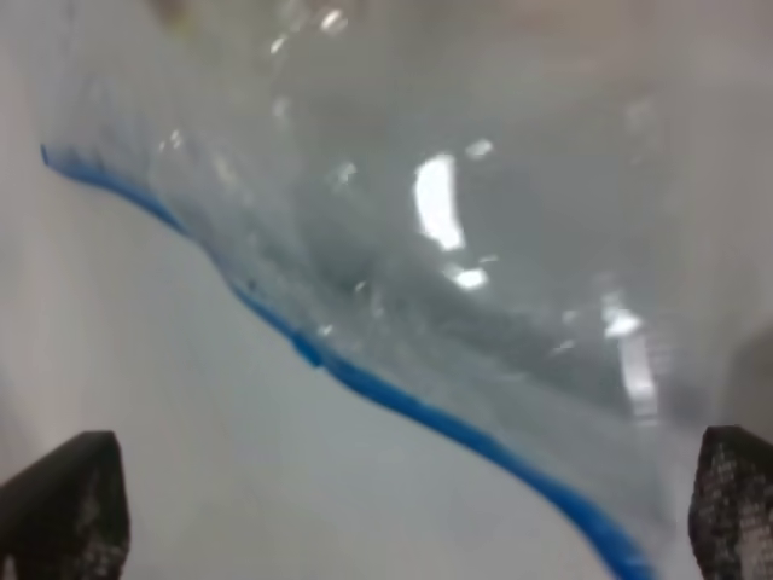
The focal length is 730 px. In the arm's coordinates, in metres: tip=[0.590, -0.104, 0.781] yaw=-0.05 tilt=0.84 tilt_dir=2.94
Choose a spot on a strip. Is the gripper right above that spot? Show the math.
Strip: pixel (361, 381)
Where the gripper would land: (609, 374)
Offset right in the picture ≈ -0.083 m
Offset up in the picture ≈ -0.028 m
Picture right, in the arm's axes = (cos(yaw), sin(yaw)) = (cos(-0.05), sin(-0.05)) = (0.999, -0.050)
Picture up, in the arm's axes = (-sin(yaw), cos(yaw)) = (0.050, 0.999)
Move = offset right × picture right + offset up × picture up = -0.083 × (0.999, -0.050) + (-0.028) × (0.050, 0.999) = (-0.084, -0.024) m
New position = tip + move = (0.590, -0.104) + (-0.084, -0.024) = (0.506, -0.128) m
Distance to move = √((-0.084)² + (-0.024)²) = 0.087 m
Lined up (within 0.02 m)? 0.087 ≥ 0.02, so no
